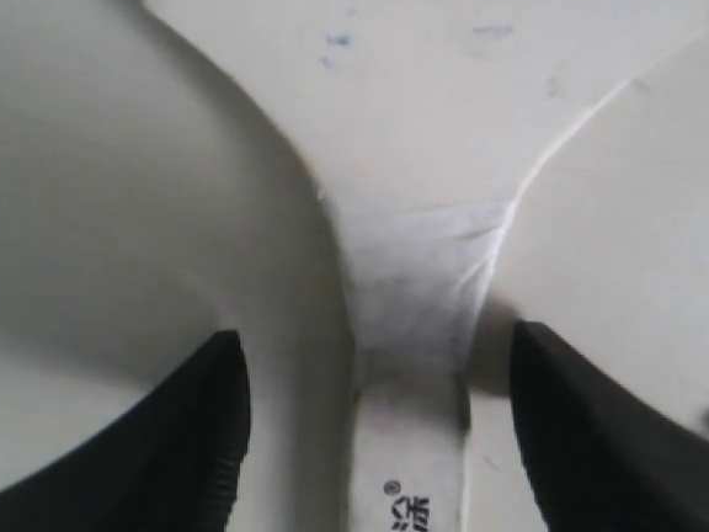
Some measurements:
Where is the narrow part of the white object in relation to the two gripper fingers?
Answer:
It is between the two gripper fingers.
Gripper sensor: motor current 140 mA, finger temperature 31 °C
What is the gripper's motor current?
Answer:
140 mA
Point the gripper at the spot at (410, 115): going by the camera picture, up or down?
Answer:
up
How far is the spot at (410, 115) displaced sideways from the gripper fingers? Measure in m.
Answer:
right by 0.005
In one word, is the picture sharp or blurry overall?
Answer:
Blurry
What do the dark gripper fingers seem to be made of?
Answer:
Black plastic or rubber
